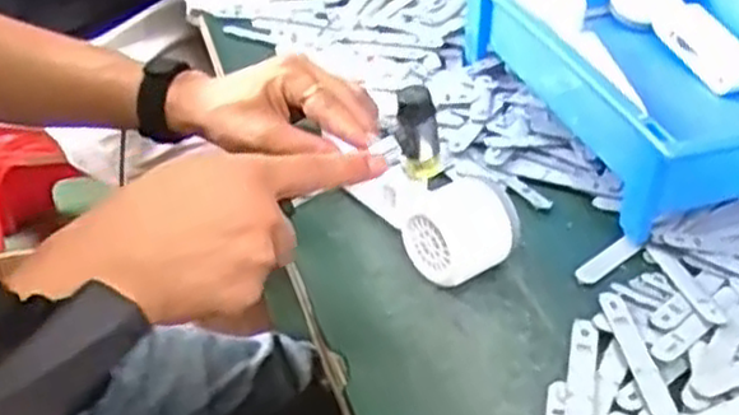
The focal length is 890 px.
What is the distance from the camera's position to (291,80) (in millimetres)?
620

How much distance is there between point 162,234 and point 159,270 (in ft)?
0.061

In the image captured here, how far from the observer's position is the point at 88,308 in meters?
0.375

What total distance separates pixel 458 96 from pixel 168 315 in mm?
368

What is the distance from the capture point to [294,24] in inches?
33.13

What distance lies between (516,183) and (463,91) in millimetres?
125

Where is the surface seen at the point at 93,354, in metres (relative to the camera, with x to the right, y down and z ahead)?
(-0.111, 0.059, 0.362)

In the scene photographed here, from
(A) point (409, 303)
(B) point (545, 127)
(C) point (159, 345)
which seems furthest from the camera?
(C) point (159, 345)

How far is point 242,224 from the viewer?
1.499ft

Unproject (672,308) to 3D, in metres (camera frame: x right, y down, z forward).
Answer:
(0.186, 0.062, 0.538)

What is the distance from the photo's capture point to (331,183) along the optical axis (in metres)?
0.509

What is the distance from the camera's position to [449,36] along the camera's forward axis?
81.6cm

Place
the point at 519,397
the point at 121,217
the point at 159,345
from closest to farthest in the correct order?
the point at 121,217 < the point at 519,397 < the point at 159,345

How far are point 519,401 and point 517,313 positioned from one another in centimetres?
7.4

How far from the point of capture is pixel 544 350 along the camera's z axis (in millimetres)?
523

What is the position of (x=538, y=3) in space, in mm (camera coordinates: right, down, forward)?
(139, -168, 720)

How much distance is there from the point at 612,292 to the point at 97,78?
39.1cm

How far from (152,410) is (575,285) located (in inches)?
15.10

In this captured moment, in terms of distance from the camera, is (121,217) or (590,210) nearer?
(121,217)

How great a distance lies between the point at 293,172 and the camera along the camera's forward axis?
485 mm

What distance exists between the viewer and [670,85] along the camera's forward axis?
767 millimetres

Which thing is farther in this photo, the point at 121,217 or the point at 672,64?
the point at 672,64

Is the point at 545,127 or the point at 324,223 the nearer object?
the point at 324,223
